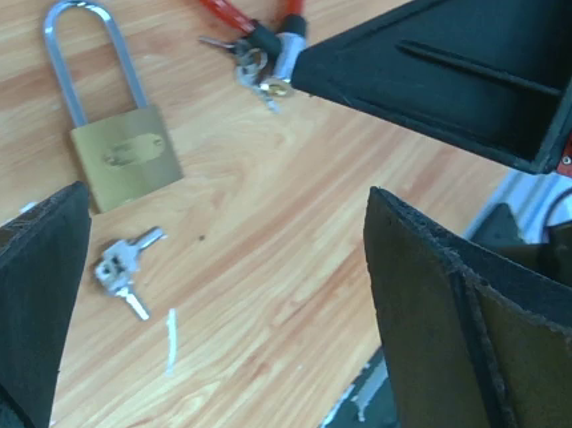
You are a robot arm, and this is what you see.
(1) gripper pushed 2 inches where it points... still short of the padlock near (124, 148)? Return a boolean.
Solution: True
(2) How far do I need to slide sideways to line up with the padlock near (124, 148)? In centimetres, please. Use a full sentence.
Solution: The lateral shift required before the jaws line up with the padlock near (124, 148) is 5.5 centimetres to the left.
